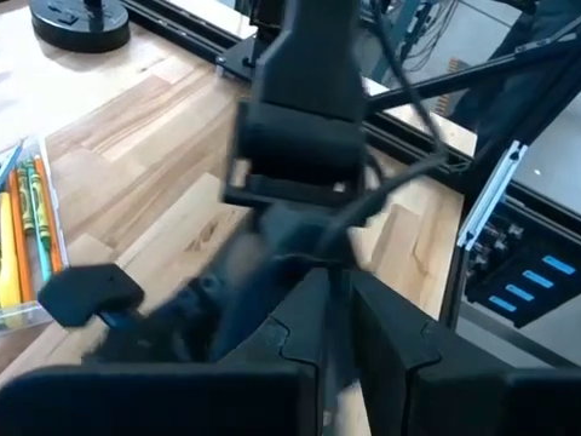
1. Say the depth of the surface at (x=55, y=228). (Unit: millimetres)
381
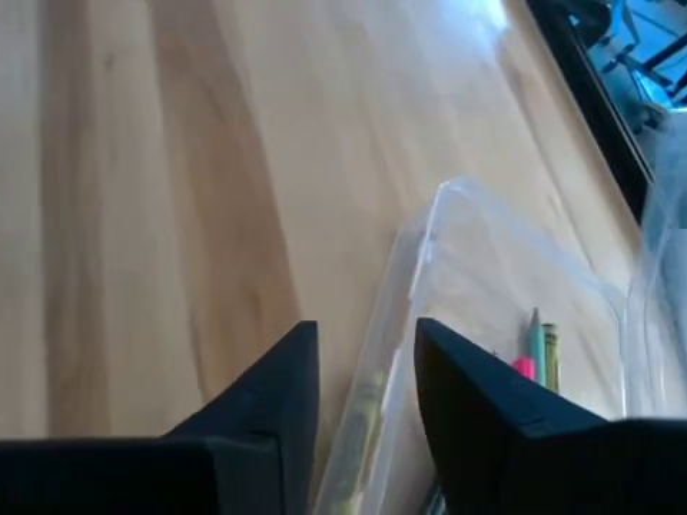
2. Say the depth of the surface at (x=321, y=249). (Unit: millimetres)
202
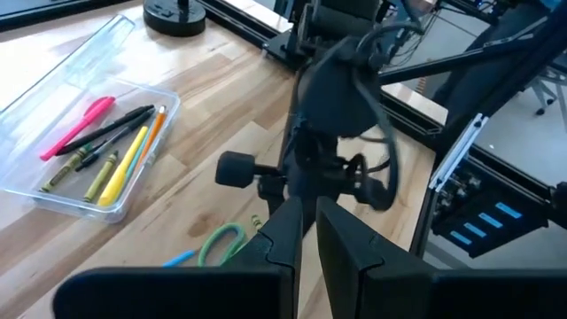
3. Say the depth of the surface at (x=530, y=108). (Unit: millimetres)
3233
